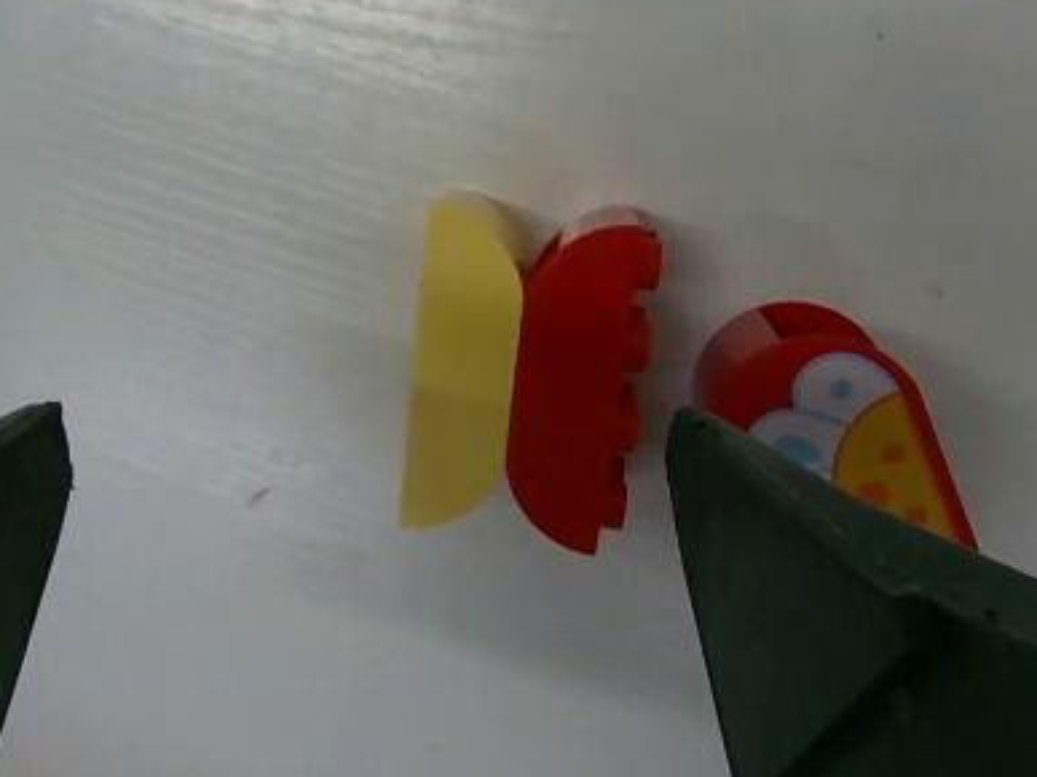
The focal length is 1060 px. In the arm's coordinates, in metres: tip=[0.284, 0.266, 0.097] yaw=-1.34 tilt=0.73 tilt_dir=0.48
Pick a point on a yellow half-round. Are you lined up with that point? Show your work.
Yellow half-round: at (459, 363)
Spot straight below the gripper: (429, 362)
Error right in the picture: about 0.005 m
Error up in the picture: about 0.000 m
Picture right, in the arm's axes = (cos(yaw), sin(yaw)) = (cos(-1.34), sin(-1.34)) = (0.229, -0.973)
Picture up, in the arm's axes = (-sin(yaw), cos(yaw)) = (0.973, 0.229)
Move = error right * picture right + error up * picture up = 0.005 * (0.229, -0.973) + 0.000 * (0.973, 0.229) = (0.001, -0.005) m
Goal = tip + move = (0.284, 0.266) + (0.001, -0.005) = (0.285, 0.261) m
Distance to move = sqrt(0.001^2 + (-0.005)^2) = 0.005 m
Lined up (within 0.02 m)? 0.005 < 0.02, so yes
